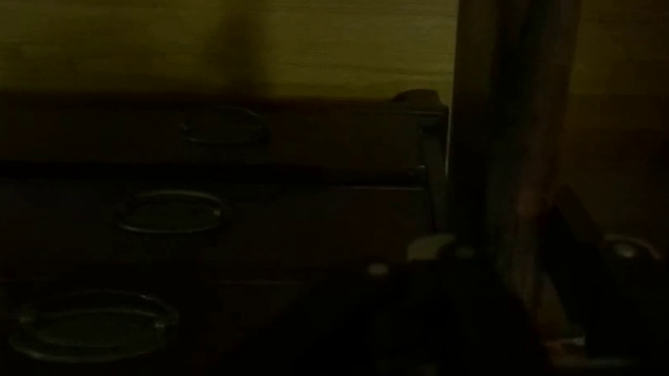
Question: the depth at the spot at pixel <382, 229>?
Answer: roughly 0.536 m

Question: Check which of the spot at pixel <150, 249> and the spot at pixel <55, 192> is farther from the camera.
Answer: the spot at pixel <55, 192>

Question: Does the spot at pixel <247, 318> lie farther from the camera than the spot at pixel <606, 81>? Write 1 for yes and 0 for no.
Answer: 0

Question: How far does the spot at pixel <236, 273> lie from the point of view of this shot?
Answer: roughly 0.480 m

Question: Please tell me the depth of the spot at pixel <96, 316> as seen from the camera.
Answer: roughly 0.428 m

